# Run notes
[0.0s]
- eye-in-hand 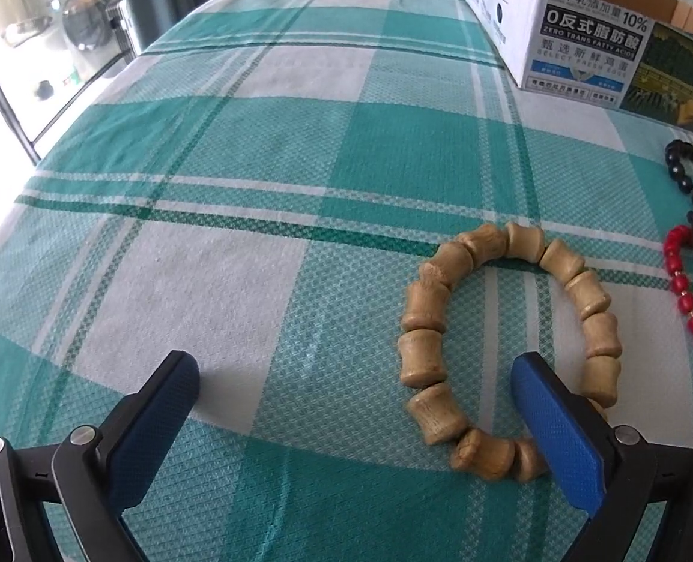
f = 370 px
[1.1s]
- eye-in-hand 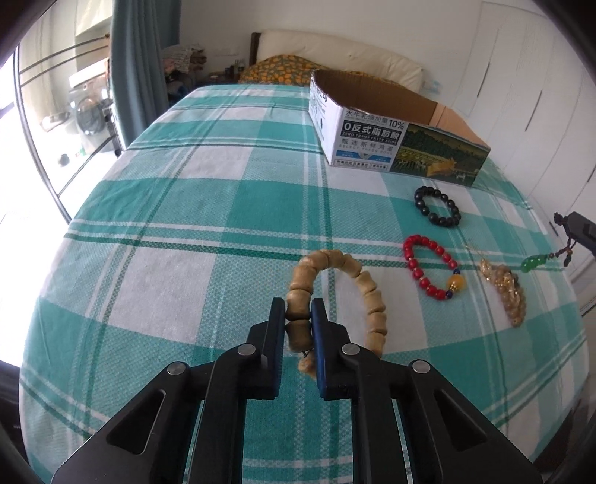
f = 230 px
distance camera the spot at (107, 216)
approximately 18.5 centimeters
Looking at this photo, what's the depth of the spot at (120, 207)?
approximately 19.5 centimeters
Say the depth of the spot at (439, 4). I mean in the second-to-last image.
approximately 29.3 centimeters
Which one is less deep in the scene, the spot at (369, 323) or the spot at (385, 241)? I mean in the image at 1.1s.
the spot at (369, 323)
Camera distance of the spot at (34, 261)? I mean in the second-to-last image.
approximately 13.8 centimeters
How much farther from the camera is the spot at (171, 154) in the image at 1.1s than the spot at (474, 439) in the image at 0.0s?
17.0 centimeters
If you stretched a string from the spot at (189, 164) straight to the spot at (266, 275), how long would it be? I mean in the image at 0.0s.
approximately 8.1 centimeters
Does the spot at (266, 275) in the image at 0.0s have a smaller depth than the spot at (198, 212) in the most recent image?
yes
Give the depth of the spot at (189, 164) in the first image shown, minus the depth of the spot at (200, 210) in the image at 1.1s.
-3.7 centimeters
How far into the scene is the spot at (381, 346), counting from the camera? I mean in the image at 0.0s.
approximately 11.9 centimeters
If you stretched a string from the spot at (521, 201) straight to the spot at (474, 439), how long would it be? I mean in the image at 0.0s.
approximately 10.7 centimeters
